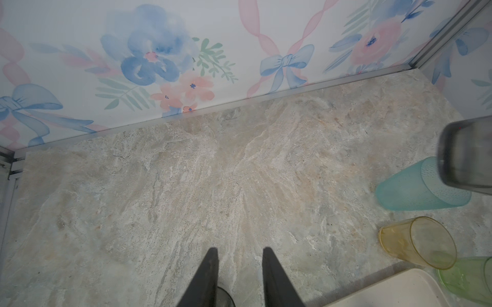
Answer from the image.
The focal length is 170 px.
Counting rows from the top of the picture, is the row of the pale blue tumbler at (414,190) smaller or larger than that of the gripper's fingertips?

smaller

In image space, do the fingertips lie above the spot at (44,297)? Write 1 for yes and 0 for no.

1

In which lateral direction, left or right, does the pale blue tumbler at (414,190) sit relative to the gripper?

right

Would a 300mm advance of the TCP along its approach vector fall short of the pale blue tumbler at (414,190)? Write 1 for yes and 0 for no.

0

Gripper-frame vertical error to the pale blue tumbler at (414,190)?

96mm down

